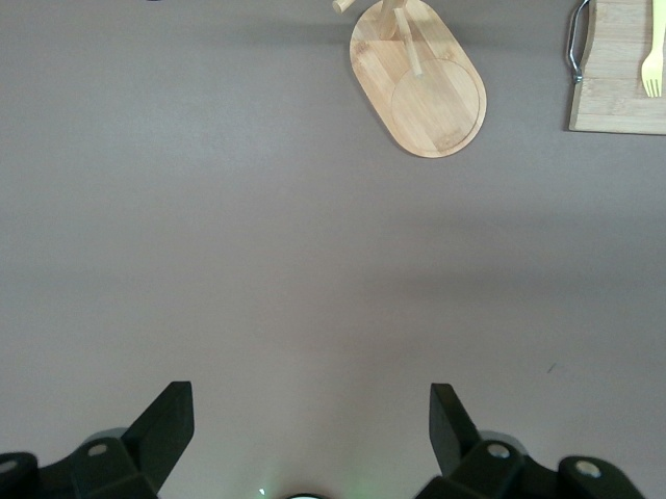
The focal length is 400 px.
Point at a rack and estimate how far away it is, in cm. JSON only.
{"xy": [432, 89], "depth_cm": 53.9}
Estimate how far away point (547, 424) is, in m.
0.655
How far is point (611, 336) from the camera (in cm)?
62.1
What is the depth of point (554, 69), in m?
0.540
